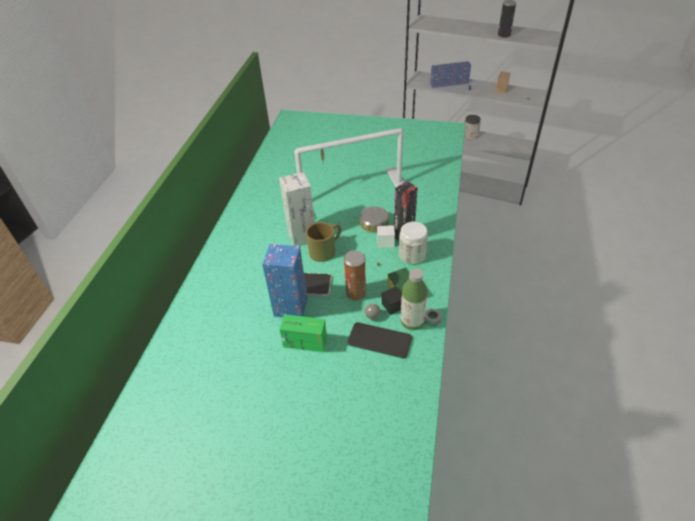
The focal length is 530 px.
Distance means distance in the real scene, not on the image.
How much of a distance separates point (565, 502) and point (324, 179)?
4.167 feet

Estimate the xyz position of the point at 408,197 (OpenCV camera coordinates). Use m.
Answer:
(0.159, -0.164, 1.375)

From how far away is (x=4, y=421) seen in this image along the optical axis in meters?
0.940

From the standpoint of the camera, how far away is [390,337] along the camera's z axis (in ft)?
4.106

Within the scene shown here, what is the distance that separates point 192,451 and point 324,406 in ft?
0.932

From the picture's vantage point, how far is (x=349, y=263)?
1.254 m

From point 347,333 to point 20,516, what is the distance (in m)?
0.744

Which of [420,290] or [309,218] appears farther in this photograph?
[309,218]

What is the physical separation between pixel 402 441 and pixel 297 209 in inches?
25.46

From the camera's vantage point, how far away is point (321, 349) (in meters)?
1.230

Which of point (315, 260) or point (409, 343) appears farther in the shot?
point (315, 260)

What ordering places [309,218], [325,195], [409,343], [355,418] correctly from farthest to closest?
[325,195] > [309,218] > [409,343] > [355,418]

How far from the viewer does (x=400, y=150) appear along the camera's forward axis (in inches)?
62.12

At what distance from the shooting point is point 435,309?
128.9 cm

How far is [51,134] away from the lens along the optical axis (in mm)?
2512

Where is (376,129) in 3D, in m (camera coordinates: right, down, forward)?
(0.105, -0.472, 1.907)

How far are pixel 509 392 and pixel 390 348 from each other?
89.8 cm

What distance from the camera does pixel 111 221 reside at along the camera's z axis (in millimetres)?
2694

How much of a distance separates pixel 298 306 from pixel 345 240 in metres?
0.305

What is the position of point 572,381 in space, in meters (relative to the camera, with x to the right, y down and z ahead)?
(0.828, 0.447, 1.950)

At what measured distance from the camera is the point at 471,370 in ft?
6.562

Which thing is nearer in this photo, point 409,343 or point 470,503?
point 409,343

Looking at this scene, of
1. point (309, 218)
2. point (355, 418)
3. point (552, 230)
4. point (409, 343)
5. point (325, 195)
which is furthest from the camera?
point (552, 230)
